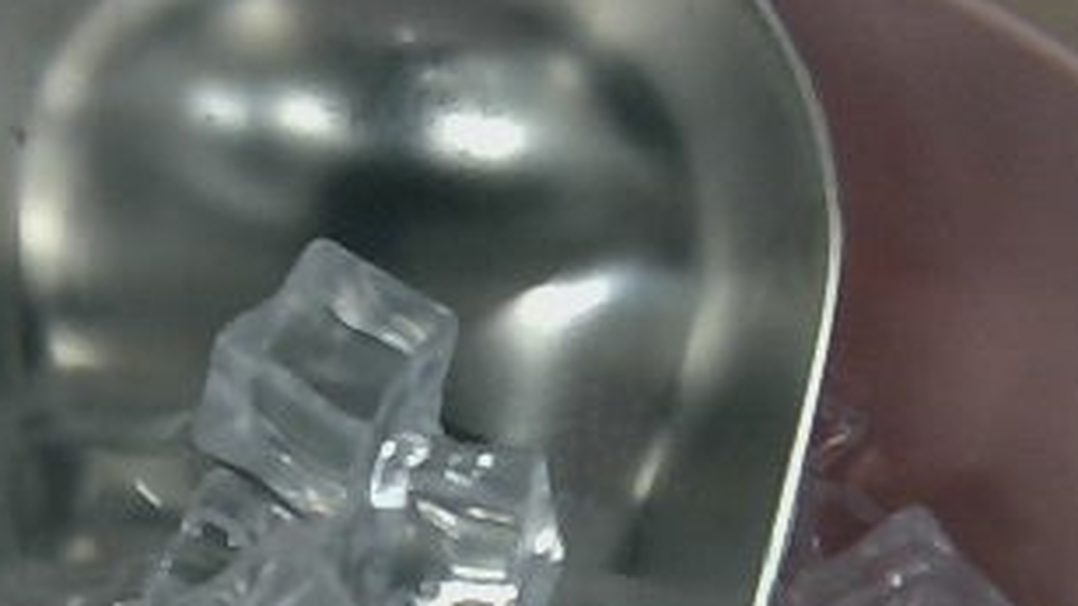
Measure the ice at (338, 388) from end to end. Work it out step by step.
Real span ≈ 2.3 cm
Endpoints: (232, 322), (404, 429)
Apparent span = sqrt((404 - 232)^2 + (429 - 322)^2) = 203 px
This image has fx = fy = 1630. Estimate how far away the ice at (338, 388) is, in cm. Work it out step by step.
Distance from the camera = focal length * real span / apparent span = 1630 * 2.3 / 203 = 18.5 cm
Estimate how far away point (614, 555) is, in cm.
18.7
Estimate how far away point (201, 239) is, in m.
0.189
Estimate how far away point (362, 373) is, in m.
0.182
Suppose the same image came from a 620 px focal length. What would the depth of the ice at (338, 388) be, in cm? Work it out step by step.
Distance from the camera = focal length * real span / apparent span = 620 * 2.3 / 203 = 7.0 cm
